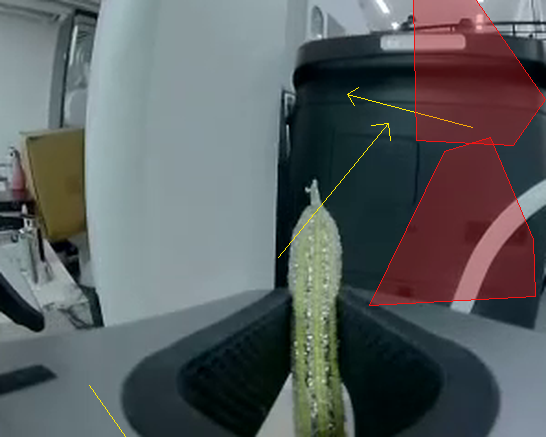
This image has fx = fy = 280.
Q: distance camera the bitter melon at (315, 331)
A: 102 mm
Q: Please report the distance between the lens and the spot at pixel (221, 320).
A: 86 mm
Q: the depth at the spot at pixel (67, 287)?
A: 571 mm
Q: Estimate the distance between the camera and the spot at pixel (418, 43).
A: 312 mm
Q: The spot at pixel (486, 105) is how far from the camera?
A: 335 mm
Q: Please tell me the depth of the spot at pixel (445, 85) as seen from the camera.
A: 352 mm
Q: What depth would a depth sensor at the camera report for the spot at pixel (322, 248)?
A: 108 mm
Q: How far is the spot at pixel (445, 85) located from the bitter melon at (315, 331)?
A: 434 mm
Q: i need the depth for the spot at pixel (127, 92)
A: 276 mm
